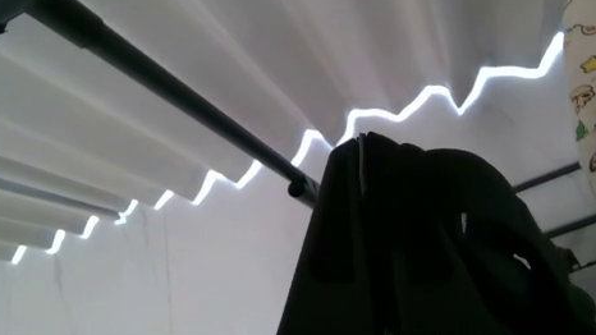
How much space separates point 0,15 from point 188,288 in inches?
52.00

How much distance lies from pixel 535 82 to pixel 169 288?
4.449 ft

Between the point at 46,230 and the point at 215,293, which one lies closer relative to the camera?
the point at 215,293

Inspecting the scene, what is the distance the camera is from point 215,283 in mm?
1401

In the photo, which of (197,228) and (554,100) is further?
(197,228)

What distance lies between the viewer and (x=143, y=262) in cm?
154.0

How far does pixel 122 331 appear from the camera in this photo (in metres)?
1.488

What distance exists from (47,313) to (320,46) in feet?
4.736

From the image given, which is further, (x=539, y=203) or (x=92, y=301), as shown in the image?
(x=92, y=301)

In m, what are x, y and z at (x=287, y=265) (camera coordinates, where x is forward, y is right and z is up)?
(1.315, -0.030, -0.309)

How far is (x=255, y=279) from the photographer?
4.424ft

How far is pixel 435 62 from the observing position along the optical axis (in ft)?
4.066

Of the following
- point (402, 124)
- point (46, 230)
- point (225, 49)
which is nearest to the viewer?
point (225, 49)

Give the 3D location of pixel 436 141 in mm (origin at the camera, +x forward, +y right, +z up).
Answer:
(1236, 426, 79)

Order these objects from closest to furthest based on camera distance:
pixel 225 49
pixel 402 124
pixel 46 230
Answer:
pixel 225 49, pixel 402 124, pixel 46 230

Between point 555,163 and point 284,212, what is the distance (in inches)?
32.30

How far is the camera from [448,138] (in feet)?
4.032

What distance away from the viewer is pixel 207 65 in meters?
1.066

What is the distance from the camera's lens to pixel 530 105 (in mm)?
1157

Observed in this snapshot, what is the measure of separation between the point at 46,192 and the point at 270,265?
83.4 cm

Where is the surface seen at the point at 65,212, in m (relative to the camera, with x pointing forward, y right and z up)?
(1.662, -0.890, -0.176)

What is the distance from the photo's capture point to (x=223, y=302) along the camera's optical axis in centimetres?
136.9

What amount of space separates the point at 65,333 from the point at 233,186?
2.734 ft
